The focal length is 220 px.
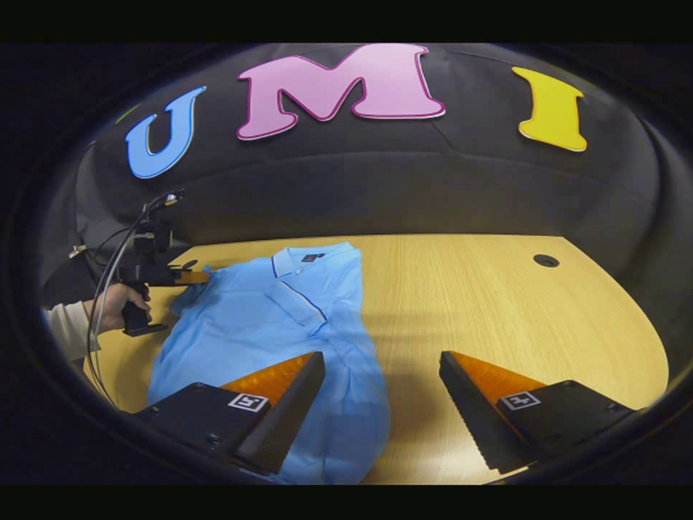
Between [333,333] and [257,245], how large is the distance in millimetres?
443

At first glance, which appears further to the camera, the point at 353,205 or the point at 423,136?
the point at 353,205

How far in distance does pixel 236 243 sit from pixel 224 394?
66.3cm

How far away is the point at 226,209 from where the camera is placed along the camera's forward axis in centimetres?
51.2

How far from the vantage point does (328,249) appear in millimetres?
479

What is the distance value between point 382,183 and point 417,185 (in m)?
0.070

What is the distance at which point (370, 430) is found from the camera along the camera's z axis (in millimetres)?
139

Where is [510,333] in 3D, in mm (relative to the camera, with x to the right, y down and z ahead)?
(206, 104, 204)

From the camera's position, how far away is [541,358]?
14.9cm

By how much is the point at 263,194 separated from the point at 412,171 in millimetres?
336

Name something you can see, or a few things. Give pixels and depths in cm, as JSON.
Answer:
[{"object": "shirt", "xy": [256, 325], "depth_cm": 30.7}]

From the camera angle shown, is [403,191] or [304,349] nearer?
[304,349]

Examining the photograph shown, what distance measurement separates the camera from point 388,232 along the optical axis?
52.2cm

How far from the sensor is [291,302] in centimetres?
33.6

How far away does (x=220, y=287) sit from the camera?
0.421 meters

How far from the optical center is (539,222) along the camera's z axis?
377 mm

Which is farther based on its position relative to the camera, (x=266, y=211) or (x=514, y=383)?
(x=266, y=211)

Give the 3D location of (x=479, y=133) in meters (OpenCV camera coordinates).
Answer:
(0.226, -0.276, 0.270)
